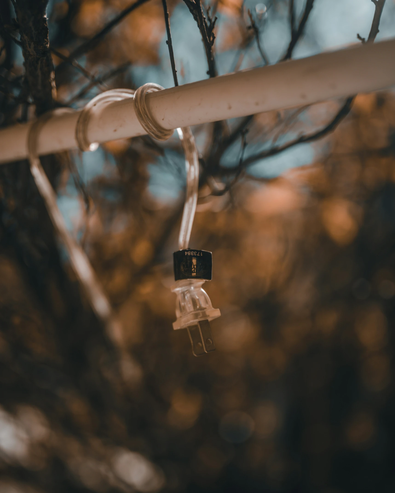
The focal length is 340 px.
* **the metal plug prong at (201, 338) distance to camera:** 0.171 meters
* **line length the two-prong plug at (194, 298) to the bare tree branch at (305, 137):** 0.167 meters
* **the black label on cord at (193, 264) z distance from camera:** 0.167 meters
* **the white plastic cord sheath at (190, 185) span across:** 0.006 meters
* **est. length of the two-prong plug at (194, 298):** 0.053 meters
